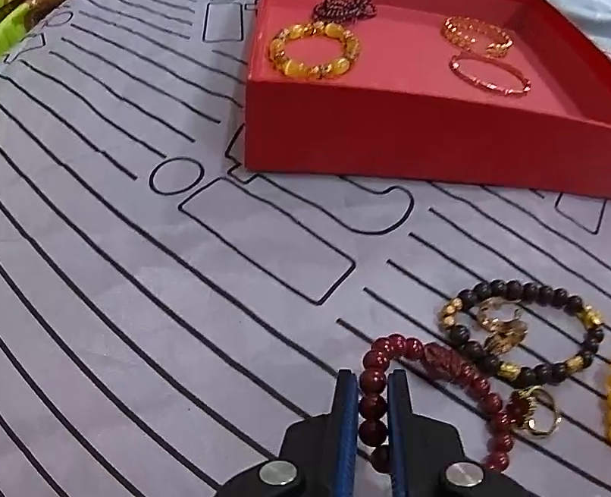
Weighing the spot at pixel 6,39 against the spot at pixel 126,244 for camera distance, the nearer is the spot at pixel 126,244.
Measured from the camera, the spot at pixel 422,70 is 0.290 meters away.
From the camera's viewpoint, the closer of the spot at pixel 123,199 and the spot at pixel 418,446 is the spot at pixel 418,446.
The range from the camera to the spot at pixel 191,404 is 0.143 meters.
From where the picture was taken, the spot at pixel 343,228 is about 0.195 meters away.
